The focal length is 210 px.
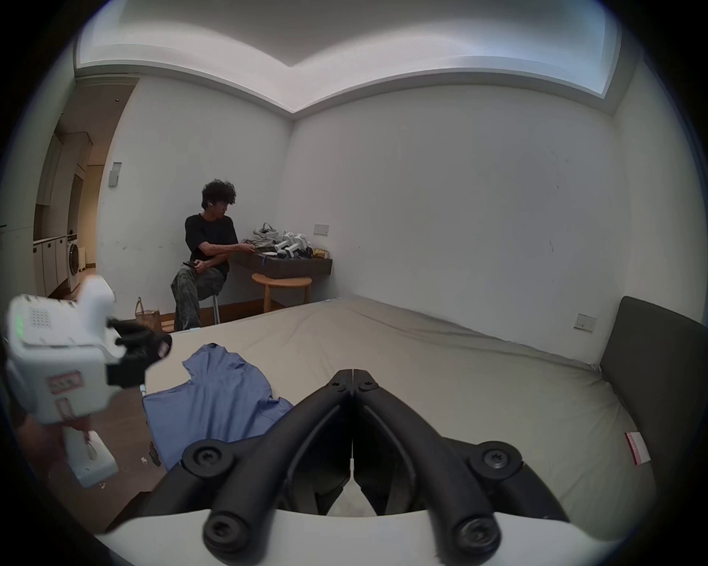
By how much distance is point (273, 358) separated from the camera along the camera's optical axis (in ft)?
2.280

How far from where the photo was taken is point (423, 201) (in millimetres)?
1342

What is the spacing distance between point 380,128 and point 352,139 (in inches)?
11.18

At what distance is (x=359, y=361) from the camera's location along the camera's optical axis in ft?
2.548

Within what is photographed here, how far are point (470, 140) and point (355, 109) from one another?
1.141 metres

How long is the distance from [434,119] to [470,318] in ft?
4.836

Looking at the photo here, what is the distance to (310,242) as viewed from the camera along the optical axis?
1.987 metres

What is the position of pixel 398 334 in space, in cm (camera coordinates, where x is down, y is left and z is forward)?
(27.0, -23.4, 107.1)

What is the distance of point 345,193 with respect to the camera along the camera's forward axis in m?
1.707

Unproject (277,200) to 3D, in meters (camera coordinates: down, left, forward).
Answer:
(-0.971, 0.899, 2.229)

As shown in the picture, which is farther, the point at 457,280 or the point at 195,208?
the point at 195,208

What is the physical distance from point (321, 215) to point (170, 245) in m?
1.470

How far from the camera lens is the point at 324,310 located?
4.109 ft

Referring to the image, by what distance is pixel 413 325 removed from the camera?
3.931 ft

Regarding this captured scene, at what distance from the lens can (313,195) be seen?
6.293 feet

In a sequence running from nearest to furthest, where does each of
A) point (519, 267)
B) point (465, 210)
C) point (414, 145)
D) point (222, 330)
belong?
1. point (222, 330)
2. point (519, 267)
3. point (465, 210)
4. point (414, 145)

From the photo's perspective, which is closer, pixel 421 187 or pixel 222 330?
pixel 222 330

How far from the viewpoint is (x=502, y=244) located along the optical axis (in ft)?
3.518

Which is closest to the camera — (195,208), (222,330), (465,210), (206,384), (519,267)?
(206,384)

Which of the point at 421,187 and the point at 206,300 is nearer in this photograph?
the point at 421,187

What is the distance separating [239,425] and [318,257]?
1.504 meters

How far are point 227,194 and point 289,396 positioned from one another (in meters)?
1.477

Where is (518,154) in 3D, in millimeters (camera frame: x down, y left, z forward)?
(-833, -1071, 911)
